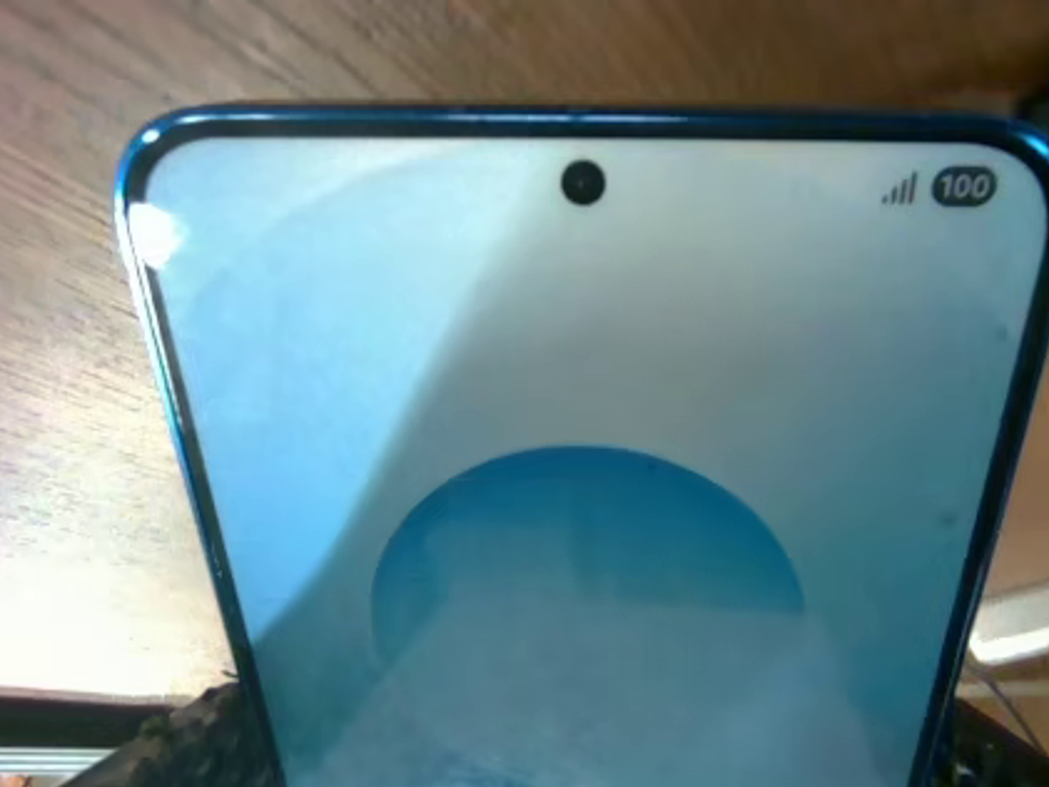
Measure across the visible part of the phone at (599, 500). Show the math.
Physical size ≈ 7.7 cm
Opposite edges: (193, 500), (1002, 500)
Apparent size = 1002 - 193 = 809 px
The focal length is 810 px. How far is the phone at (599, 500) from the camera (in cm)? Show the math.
Distance from the camera = focal length × physical size / apparent size = 810 × 7.7 / 809 = 7.7 cm
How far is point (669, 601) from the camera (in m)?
0.081
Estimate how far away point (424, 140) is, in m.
0.064
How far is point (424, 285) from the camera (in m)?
0.068
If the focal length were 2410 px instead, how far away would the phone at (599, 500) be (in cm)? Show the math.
Distance from the camera = focal length × physical size / apparent size = 2410 × 7.7 / 809 = 22.9 cm
